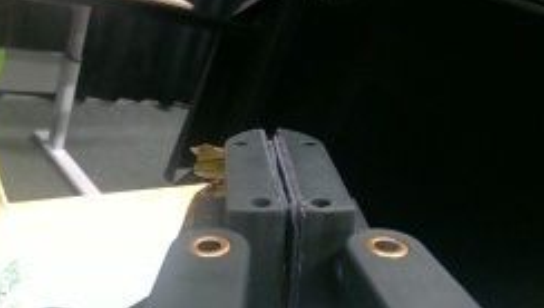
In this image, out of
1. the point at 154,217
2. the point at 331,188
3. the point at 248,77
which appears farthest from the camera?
the point at 248,77

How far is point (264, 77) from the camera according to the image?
141.8 centimetres

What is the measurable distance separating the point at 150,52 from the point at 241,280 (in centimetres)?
251.1

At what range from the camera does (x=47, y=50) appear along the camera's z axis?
1.945 meters

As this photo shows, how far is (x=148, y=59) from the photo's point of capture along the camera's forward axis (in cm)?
245.3

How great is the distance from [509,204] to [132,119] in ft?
6.080

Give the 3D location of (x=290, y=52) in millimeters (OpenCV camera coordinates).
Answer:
(52, -292, 1434)

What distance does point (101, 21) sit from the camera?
218.1 cm

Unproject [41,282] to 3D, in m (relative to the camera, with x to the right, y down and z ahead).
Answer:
(-0.184, 0.102, 0.368)

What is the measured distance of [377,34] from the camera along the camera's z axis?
4.164ft

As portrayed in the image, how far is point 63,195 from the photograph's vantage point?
5.235 ft

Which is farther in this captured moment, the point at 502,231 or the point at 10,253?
the point at 502,231

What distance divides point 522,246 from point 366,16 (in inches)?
26.15

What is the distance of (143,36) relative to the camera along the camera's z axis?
237.3 cm

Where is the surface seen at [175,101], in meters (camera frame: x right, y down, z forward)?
(-0.548, -0.292, 2.711)

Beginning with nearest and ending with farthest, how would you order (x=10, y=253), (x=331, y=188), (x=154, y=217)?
(x=331, y=188)
(x=10, y=253)
(x=154, y=217)

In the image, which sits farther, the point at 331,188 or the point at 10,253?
the point at 10,253

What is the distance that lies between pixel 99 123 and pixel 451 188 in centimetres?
164.5

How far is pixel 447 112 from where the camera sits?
1160 mm

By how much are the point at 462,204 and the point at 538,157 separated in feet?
0.598

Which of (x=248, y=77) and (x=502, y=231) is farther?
(x=248, y=77)

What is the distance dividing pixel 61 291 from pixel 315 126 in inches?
42.62

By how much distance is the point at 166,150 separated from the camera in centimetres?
222.7
